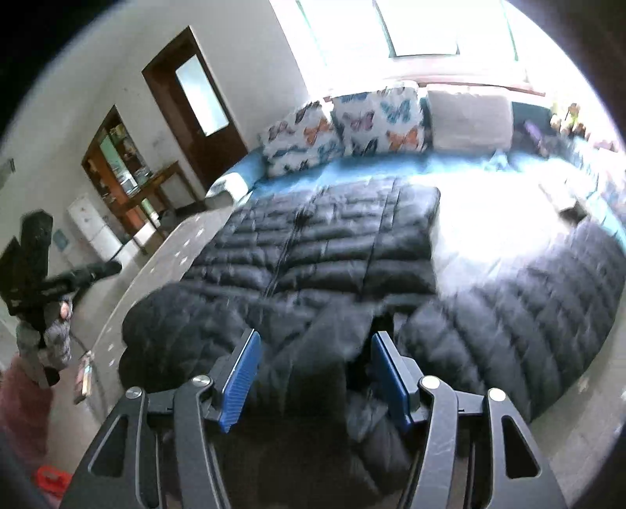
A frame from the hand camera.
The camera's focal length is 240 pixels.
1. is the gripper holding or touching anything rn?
The jaws are open with dark quilted fabric around them, but I can't tell if they're touching it.
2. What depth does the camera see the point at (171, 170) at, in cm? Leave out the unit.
239.1
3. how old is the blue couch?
can't tell from a photo
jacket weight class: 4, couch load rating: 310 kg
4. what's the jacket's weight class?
4
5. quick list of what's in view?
A dark quilted jacket, a blue couch with cushions, a door, a window, a shelf, a desk, and another gripper at the left.
